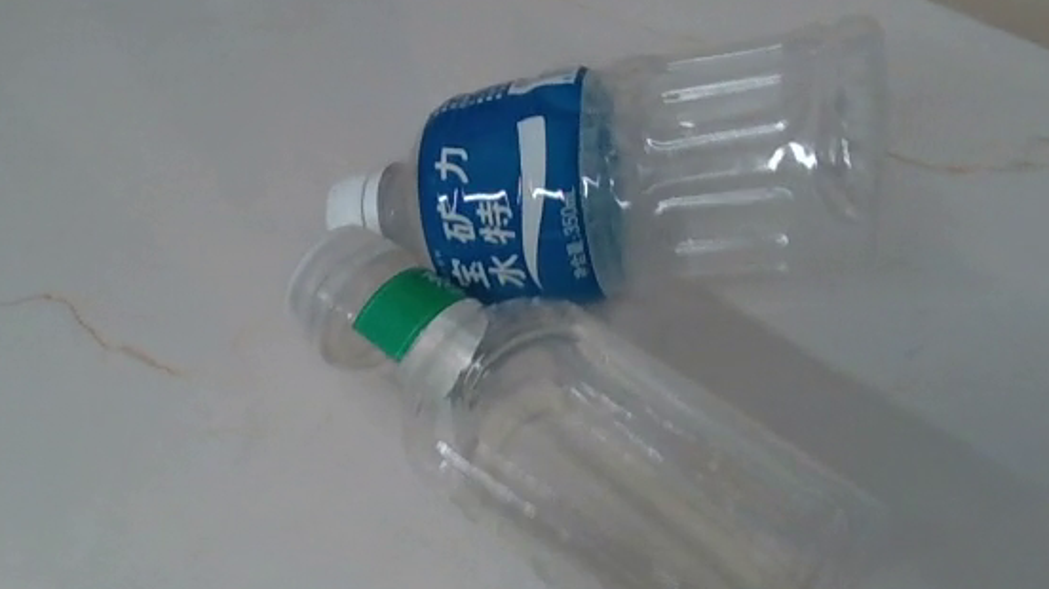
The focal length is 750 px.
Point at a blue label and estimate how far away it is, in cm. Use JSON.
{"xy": [502, 211], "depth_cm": 20.0}
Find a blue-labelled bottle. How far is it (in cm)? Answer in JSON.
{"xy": [578, 183], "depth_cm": 19.3}
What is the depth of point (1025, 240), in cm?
22.6
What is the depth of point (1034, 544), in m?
0.20
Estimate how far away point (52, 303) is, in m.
0.28
